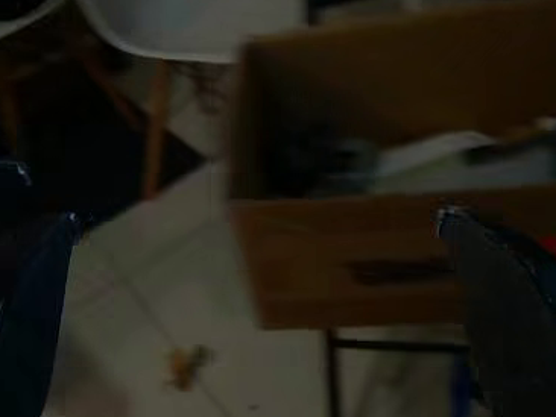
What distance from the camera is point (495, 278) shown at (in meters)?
0.10

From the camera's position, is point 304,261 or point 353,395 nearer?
point 304,261

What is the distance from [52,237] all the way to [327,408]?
815mm

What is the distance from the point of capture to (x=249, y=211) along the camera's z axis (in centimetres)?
48.0

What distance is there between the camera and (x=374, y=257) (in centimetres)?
51.1

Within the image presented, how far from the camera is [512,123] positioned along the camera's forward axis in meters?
0.74

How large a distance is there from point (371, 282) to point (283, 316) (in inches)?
3.50

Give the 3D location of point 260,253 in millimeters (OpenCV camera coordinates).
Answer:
(-16, 36, 513)

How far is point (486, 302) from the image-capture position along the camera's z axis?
0.10 m

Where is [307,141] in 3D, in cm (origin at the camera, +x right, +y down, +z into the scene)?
(3.2, -7.7, 70.8)

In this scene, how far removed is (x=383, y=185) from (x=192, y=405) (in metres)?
0.49

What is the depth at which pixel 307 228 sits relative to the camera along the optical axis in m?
0.49

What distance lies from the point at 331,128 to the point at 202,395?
0.49 m

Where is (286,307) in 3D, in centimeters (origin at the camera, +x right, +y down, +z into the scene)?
(0.5, 8.6, 56.2)

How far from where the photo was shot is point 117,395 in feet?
3.28

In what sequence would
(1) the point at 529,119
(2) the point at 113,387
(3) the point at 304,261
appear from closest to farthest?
1. (3) the point at 304,261
2. (1) the point at 529,119
3. (2) the point at 113,387

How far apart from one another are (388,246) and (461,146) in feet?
0.87

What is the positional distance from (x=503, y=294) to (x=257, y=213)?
1.282 feet

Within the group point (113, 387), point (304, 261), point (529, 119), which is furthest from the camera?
point (113, 387)

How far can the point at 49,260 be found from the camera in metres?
0.10

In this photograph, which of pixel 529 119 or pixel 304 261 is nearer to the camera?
pixel 304 261

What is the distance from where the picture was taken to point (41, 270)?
91mm
